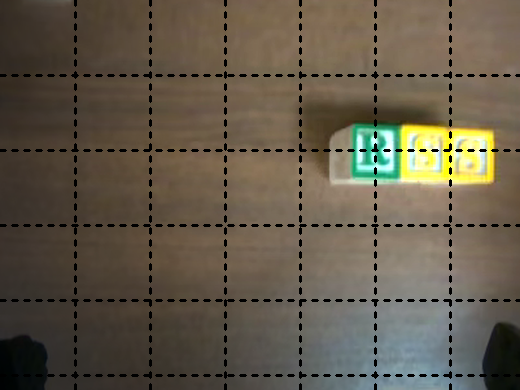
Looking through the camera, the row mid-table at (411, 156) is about 0.240 metres away.
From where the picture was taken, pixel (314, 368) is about 0.253 metres away.
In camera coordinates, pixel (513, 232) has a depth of 0.289 metres.
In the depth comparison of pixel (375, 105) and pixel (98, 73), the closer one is pixel (98, 73).
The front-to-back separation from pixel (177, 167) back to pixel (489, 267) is 0.043 metres.
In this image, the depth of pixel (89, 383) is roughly 0.225 metres.
